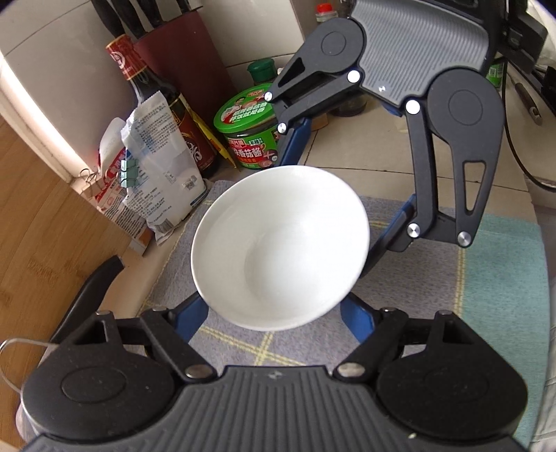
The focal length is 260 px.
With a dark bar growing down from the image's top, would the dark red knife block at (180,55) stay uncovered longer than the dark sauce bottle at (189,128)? No.
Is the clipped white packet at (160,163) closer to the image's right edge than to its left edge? No.
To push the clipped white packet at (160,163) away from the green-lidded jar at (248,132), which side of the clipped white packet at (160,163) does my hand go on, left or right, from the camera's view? Right.
